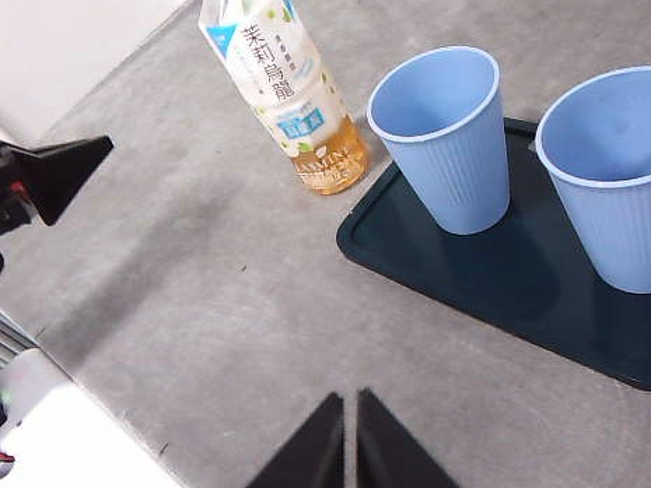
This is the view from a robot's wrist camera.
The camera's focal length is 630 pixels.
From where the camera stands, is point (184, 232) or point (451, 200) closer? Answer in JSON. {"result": "point (451, 200)"}
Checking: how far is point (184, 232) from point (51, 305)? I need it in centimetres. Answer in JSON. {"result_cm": 14.5}
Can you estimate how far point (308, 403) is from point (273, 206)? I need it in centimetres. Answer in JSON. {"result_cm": 20.0}
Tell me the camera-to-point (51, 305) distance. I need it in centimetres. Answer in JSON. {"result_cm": 60.1}
